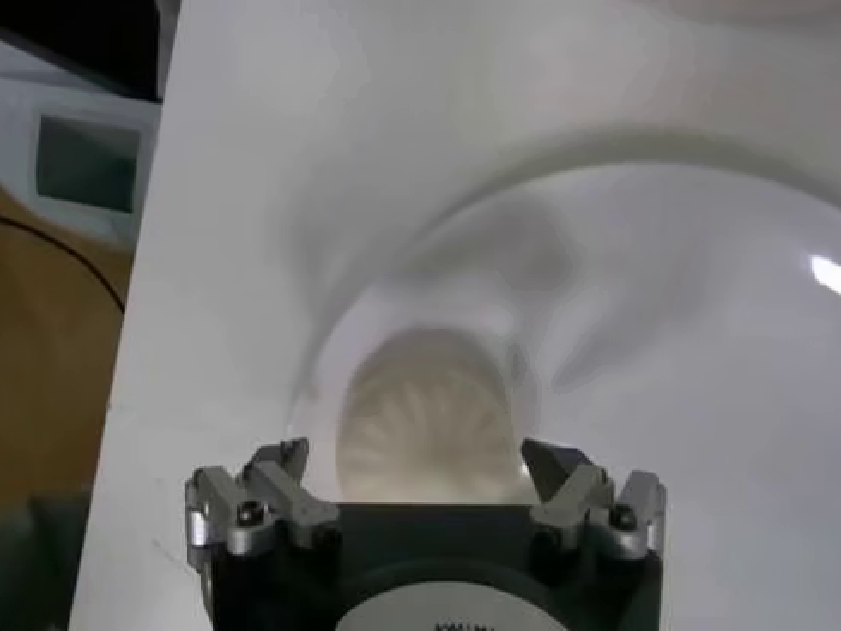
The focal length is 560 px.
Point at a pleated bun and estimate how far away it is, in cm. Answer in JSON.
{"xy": [428, 412], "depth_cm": 22.2}
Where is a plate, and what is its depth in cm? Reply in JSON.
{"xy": [728, 345], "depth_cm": 24.7}
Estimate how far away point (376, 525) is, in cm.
15.5
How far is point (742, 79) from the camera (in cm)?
25.4
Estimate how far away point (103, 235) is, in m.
0.867
